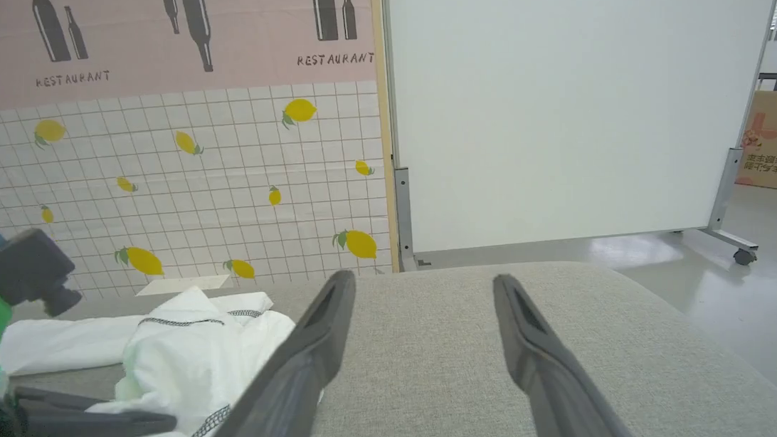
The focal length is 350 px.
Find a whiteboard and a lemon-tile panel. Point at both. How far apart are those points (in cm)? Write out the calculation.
Whiteboard: at (561, 117), depth ≈ 107.1 cm
Lemon-tile panel: at (205, 180), depth ≈ 88.5 cm
Gap across the image ≈ 101.5 cm
Depth gap = 107.1 − 88.5 = 18.6 cm
Straight-line distance = √(gap across the image² + depth gap²) = √(101.5² + 18.6²) = 103.2 cm
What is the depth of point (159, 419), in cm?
23.3
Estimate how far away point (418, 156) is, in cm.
108.7
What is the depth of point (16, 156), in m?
0.82
